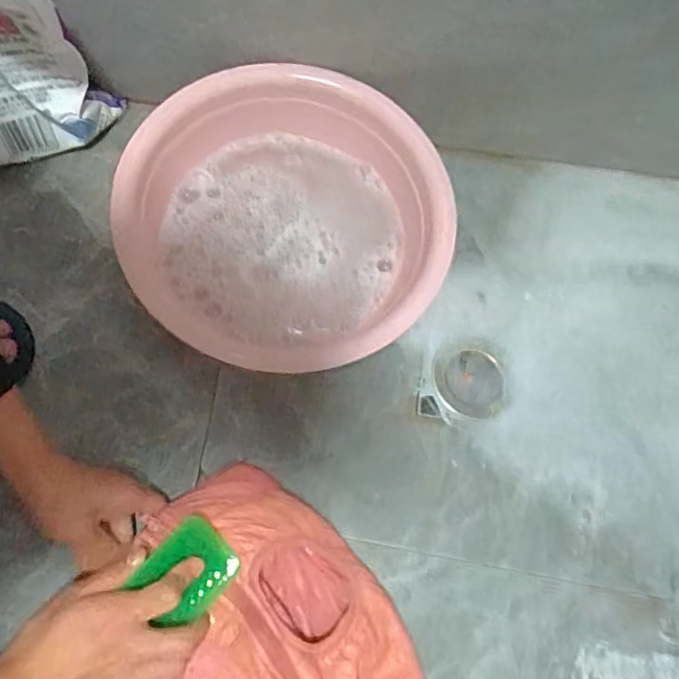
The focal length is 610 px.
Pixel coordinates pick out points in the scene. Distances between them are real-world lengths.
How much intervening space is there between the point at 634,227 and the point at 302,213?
334mm

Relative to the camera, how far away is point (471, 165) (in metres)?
0.642

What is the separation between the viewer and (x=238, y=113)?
56.5 cm

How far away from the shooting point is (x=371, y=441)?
1.849ft

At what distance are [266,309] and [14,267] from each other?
254 millimetres

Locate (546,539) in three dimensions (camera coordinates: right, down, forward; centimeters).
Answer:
(16.4, 15.9, 55.6)

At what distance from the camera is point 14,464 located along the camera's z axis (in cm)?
42.1

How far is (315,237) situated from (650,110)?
0.310m

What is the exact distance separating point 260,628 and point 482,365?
293 millimetres

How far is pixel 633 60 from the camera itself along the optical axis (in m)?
0.502

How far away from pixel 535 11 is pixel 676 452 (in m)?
0.393

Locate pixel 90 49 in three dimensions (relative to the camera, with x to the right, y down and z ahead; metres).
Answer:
(-0.247, -0.287, 0.545)

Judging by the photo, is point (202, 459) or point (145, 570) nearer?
point (145, 570)

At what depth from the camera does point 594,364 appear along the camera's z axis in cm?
60.0

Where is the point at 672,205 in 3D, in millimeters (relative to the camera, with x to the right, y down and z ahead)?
(329, -141, 654)

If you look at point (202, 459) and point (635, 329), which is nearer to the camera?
point (202, 459)

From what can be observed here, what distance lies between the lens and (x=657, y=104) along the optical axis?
0.545 m

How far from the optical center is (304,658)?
0.480 metres

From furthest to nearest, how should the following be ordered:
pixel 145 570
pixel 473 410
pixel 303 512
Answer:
pixel 473 410
pixel 303 512
pixel 145 570

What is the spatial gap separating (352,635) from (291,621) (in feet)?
0.152

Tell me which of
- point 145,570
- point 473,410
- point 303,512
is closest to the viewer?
point 145,570

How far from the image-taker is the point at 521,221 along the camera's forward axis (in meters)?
0.635
